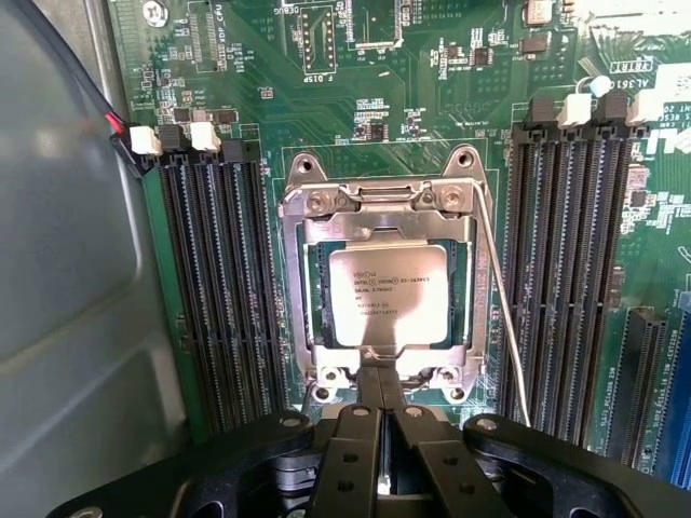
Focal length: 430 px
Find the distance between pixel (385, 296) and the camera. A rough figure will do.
Around 16 cm.
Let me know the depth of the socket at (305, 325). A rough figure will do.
Around 17 cm.
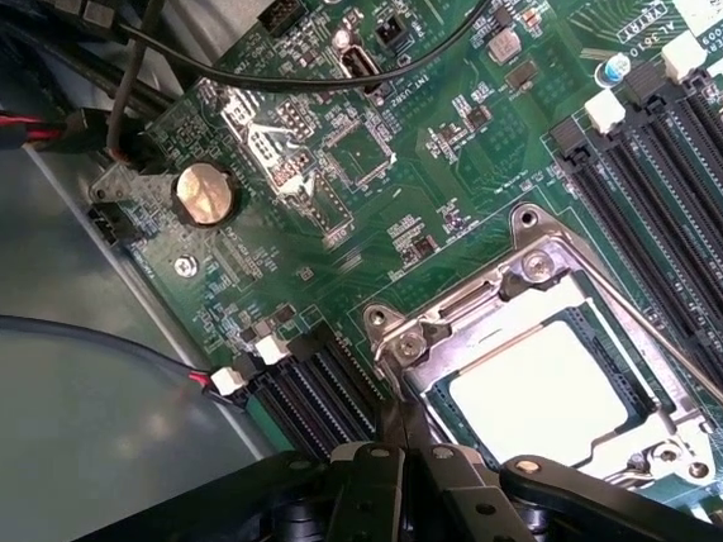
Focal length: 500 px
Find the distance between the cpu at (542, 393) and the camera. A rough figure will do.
Around 15 cm.
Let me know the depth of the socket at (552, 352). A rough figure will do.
Around 15 cm.
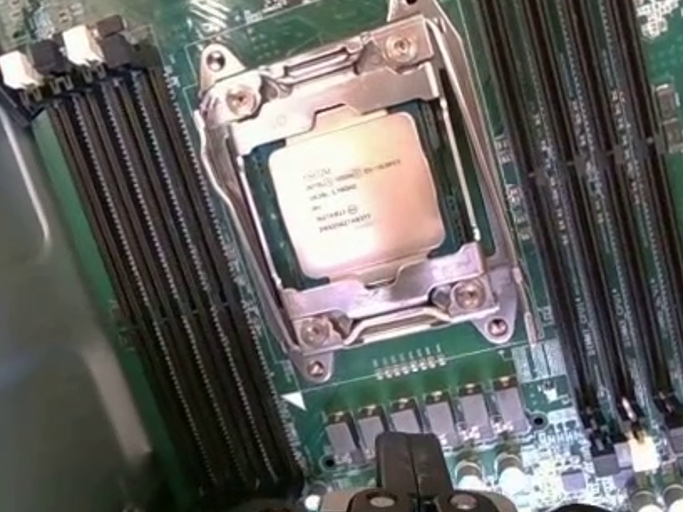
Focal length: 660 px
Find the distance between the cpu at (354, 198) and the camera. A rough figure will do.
Around 18 cm.
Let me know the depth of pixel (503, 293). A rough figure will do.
Around 19 cm.
